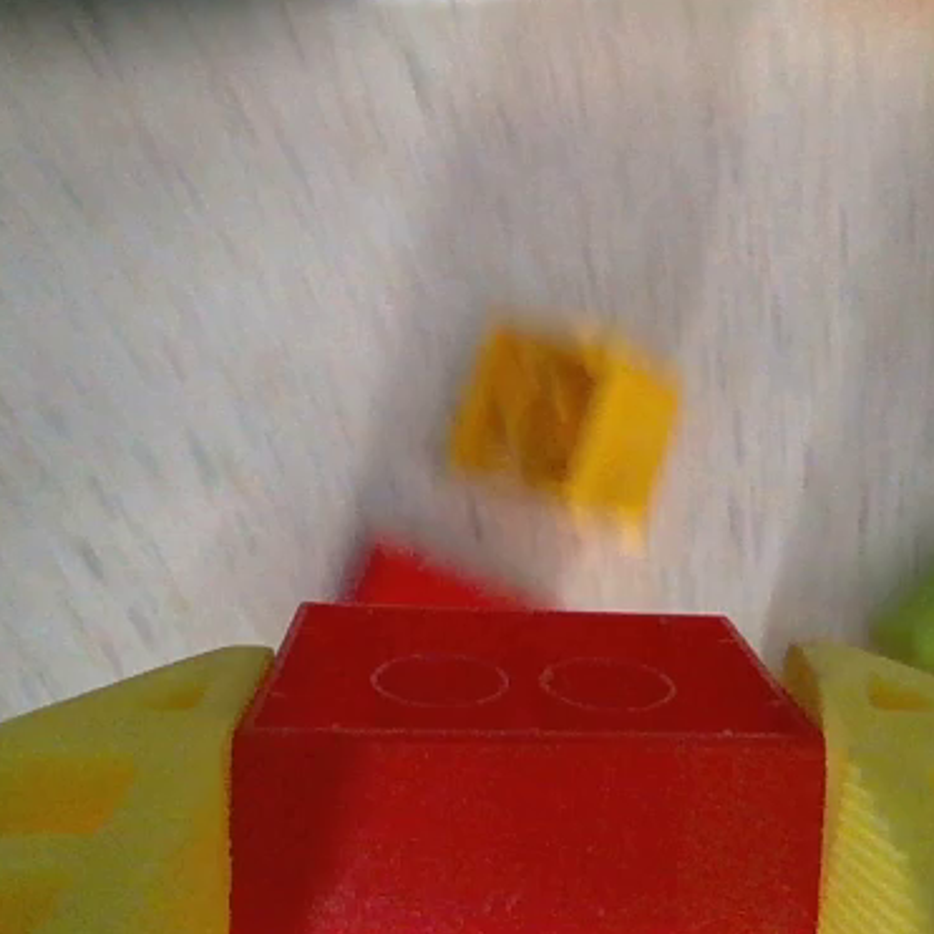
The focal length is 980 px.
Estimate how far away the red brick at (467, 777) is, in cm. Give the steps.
True size ≈ 4.4 cm
Opposite edges: (232, 777), (821, 777)
Size in pixels = 821 - 232 = 589 px
Distance from the camera = focal length × true size / size in pixels = 980 × 4.4 / 589 = 7.3 cm
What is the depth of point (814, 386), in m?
0.214
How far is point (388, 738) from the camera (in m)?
0.072
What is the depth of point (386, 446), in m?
0.195
